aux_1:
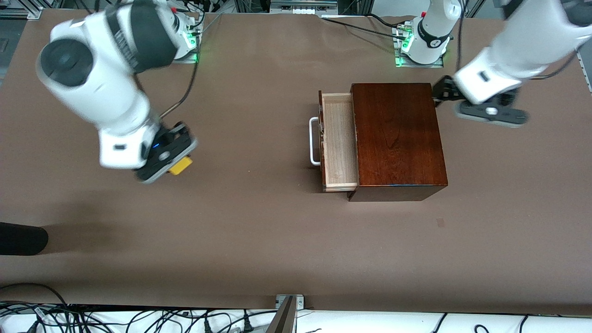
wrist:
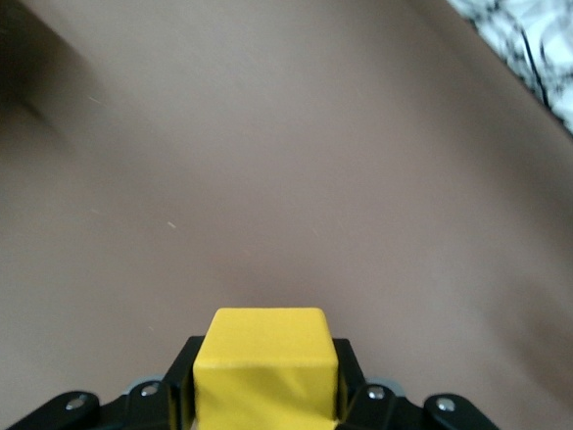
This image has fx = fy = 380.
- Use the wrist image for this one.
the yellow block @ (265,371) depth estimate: 12.4 centimeters
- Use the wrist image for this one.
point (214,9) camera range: 47.6 centimeters
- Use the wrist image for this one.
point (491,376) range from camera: 51.9 centimeters
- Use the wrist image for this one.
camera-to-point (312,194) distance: 49.7 centimeters
